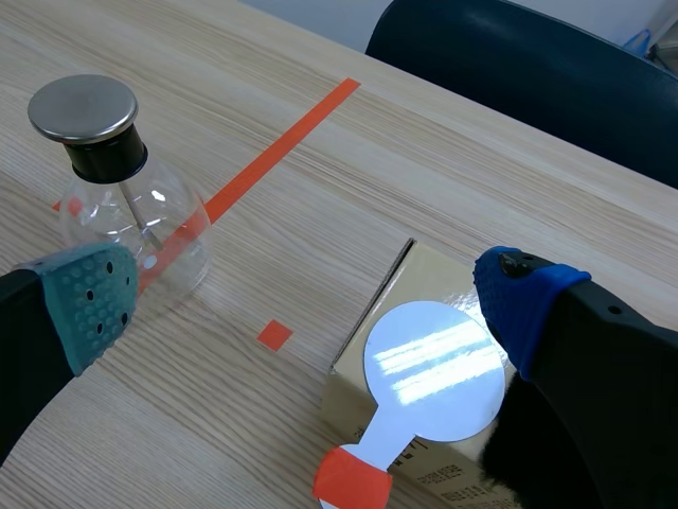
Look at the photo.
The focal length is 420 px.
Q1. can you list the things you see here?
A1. a clear glass bottle with a metal top, a cardboard box, a shiny white round paddle, red tape, a dark chair and two gripper fingers.

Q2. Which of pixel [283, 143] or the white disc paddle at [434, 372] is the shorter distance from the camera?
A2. white disc paddle at [434, 372]

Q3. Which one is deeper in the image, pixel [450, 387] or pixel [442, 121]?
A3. pixel [442, 121]

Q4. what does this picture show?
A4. it shows a wooden table seen from between two rubber-tipped gripper fingers, with a clear glass bottle and a cardboard box holding up a shiny round paddle.

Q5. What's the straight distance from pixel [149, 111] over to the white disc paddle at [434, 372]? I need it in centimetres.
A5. 39.2

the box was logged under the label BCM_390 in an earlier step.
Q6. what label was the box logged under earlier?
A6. it was logged under BCM_390.

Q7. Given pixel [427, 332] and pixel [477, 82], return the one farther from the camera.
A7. pixel [477, 82]

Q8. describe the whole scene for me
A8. a light wood-grain table has a round glass bottle on the left and a tan cardboard box on the right, with a glossy white paddle over the box. red tape marks the tabletop, and a dark chair sits beyond the far edge. a gripper finger with a teal tip comes in from the left and one with a blue tip from the right.

